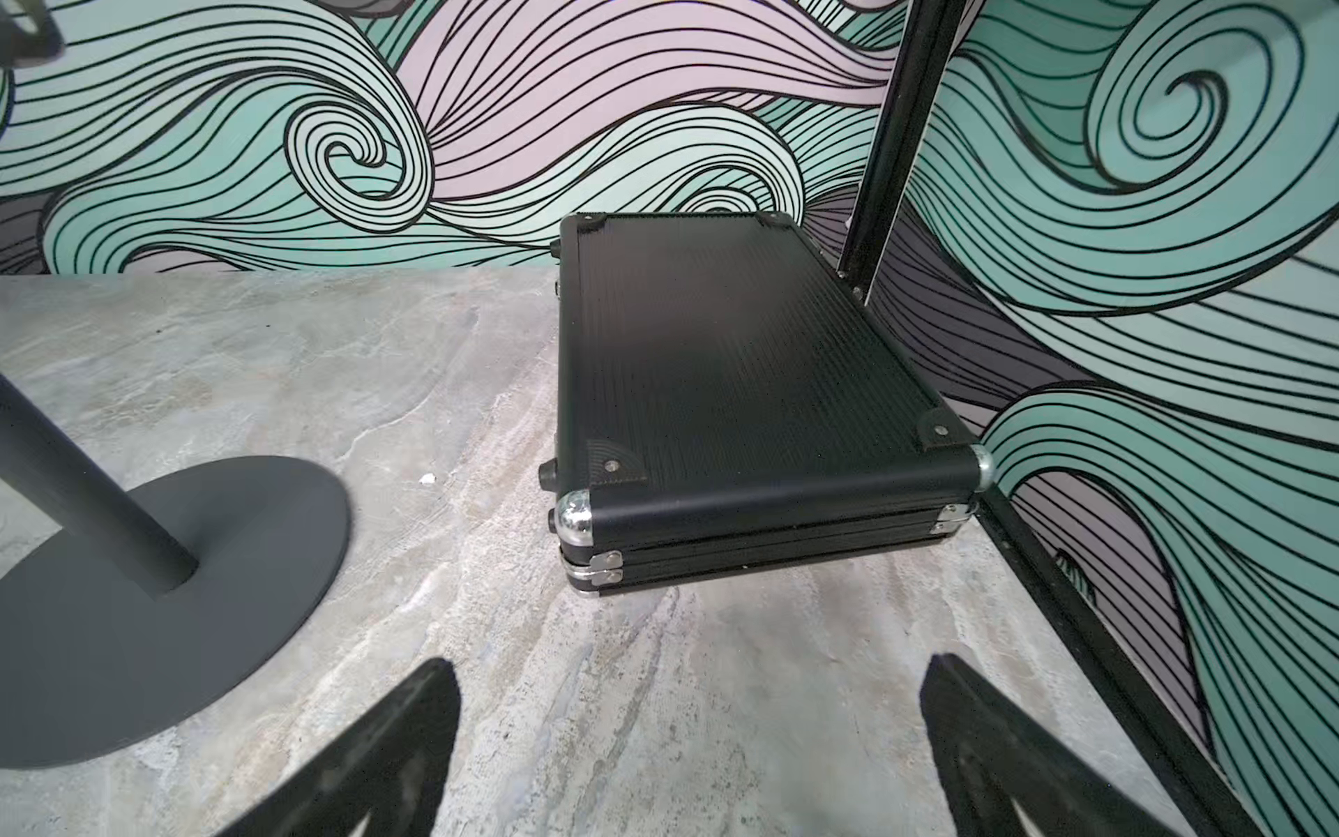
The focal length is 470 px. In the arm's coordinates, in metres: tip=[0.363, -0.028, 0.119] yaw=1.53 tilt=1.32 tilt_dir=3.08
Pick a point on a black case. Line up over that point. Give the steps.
Black case: at (739, 376)
Going straight down, the gripper lands at: (657, 824)
Error right in the image ≈ 0.037 m
Error up in the image ≈ 0.182 m
Image right, in the arm's axes = (cos(yaw), sin(yaw)) = (cos(1.53), sin(1.53)) = (0.041, 0.999)
Image up, in the arm's axes = (-sin(yaw), cos(yaw)) = (-0.999, 0.041)
Move = error right × image right + error up × image up = 0.037 × (0.041, 0.999) + 0.182 × (-0.999, 0.041) = (-0.180, 0.044) m
New position = tip + move = (0.363, -0.028) + (-0.180, 0.044) = (0.183, 0.016) m
Distance to move = √((-0.180)² + 0.044²) = 0.185 m
Lined up to begin with (within 0.02 m)? 0.185 ≥ 0.02, so no
